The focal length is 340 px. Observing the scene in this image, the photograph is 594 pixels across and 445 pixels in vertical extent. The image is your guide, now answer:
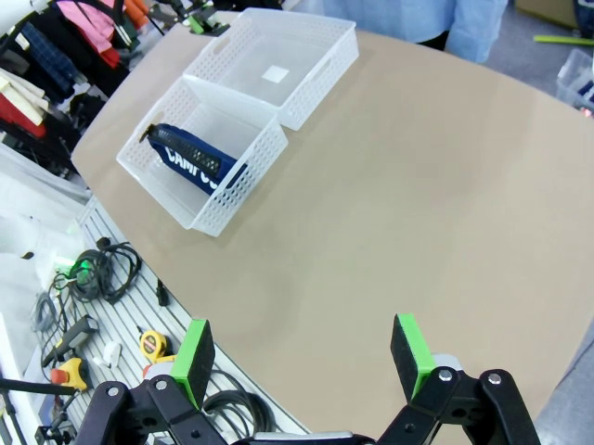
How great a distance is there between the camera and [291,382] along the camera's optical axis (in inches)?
15.92

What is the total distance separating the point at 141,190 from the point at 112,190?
10.7cm

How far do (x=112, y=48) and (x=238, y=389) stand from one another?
1.869 m

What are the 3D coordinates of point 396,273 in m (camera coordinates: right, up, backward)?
(0.123, -0.055, -0.406)

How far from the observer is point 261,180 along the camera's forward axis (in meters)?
0.532

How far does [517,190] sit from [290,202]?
324 millimetres

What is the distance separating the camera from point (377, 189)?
45.4cm

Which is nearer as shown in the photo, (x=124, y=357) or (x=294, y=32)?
(x=294, y=32)

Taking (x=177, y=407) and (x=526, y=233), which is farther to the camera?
(x=526, y=233)

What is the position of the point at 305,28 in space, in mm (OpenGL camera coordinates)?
(16, 382, -565)

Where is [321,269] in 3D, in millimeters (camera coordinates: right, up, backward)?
(32, -53, -444)

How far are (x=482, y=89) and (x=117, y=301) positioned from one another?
0.893 metres

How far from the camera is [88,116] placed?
2717 mm

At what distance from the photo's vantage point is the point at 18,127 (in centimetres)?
142.8

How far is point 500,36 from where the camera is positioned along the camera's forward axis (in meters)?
1.487

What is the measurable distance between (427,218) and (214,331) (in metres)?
0.336

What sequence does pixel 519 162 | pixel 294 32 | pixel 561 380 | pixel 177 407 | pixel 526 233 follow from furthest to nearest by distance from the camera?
pixel 561 380, pixel 294 32, pixel 519 162, pixel 526 233, pixel 177 407

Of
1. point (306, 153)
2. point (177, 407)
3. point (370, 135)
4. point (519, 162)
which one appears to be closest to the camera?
point (177, 407)

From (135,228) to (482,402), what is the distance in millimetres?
648

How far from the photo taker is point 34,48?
44.34 inches

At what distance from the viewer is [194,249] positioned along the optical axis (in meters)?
0.533

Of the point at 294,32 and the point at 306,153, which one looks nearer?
the point at 306,153

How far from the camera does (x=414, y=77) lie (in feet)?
1.625
